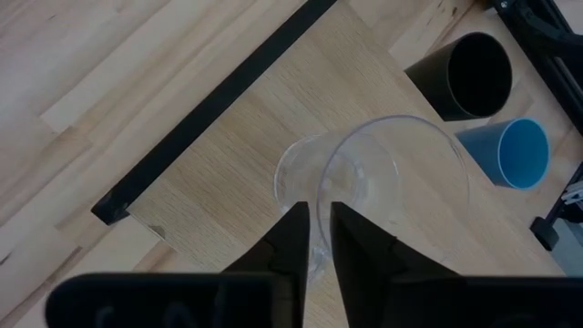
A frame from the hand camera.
the blue cup at (493, 139) distance along gripper axis = 22 centimeters
the black cup at (460, 76) distance along gripper axis = 23 centimeters
required lateral move for the blue cup at (493, 139) = right
Aim at the black cup at (460, 76) image vertical direction = up
